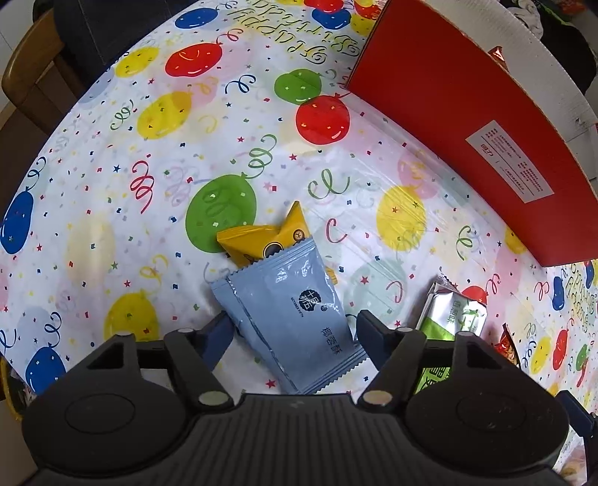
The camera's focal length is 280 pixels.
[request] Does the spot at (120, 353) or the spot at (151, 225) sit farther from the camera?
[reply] the spot at (151, 225)
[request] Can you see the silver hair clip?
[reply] no
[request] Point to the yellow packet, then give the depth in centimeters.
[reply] (261, 239), 15.1 cm
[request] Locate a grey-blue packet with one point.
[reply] (295, 299)
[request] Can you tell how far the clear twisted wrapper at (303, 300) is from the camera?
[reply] not in frame
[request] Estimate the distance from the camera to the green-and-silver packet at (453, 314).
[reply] 15.9 cm
